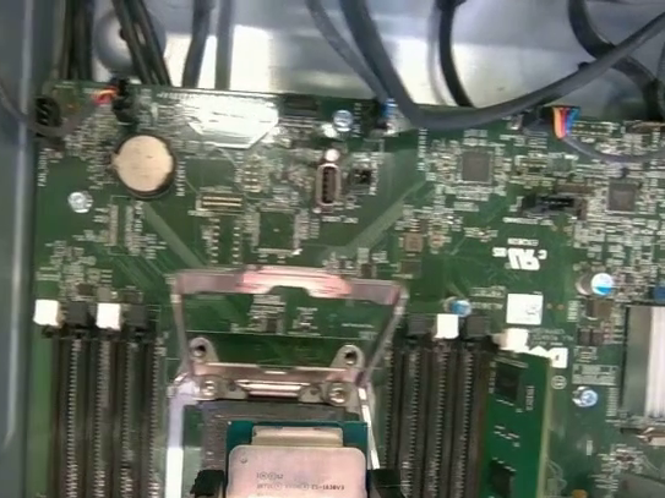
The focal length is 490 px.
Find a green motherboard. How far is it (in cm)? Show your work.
Pixel: (506, 237)
Edge pixels: (39, 318), (627, 334)
Size in the image = √((627 - 39)² + (334 - 318)²) = 588 px
Actual size ≈ 21.6 cm
Distance from the camera = focal length × actual size / size in the image = 490 × 21.6 / 588 = 18.0 cm
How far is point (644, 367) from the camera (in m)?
0.177
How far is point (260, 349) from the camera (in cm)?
18.1
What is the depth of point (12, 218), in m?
0.167
